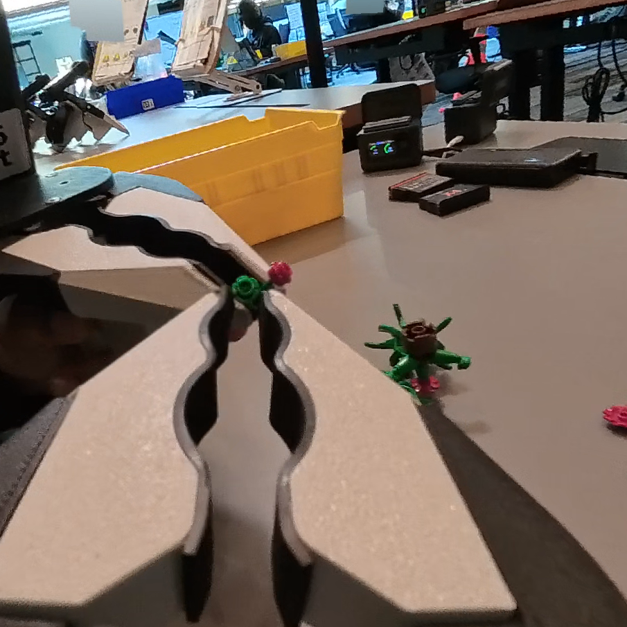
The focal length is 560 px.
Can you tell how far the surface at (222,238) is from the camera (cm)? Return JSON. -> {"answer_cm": 18}
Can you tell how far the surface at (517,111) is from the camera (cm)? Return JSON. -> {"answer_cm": 271}
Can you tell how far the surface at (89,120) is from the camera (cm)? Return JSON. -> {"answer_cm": 121}
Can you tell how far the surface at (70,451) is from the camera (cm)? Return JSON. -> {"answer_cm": 8}
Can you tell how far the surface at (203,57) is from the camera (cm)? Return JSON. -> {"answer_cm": 130}
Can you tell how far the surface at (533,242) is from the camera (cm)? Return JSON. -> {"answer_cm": 45}
